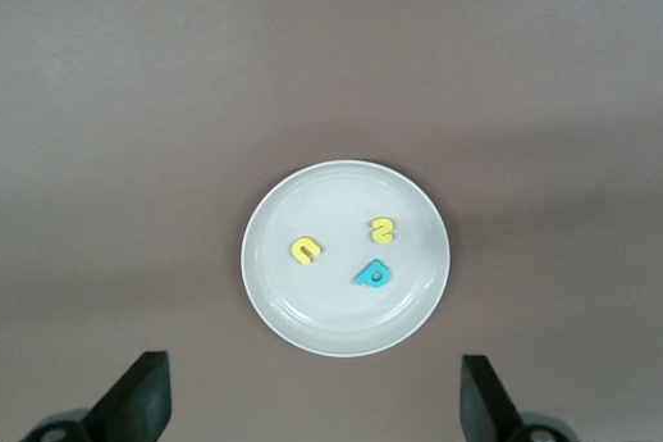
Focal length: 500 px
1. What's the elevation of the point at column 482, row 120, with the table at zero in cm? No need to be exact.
0cm
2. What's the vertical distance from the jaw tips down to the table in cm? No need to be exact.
32cm
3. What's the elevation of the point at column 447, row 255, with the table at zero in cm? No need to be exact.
2cm
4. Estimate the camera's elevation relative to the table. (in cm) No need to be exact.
47cm
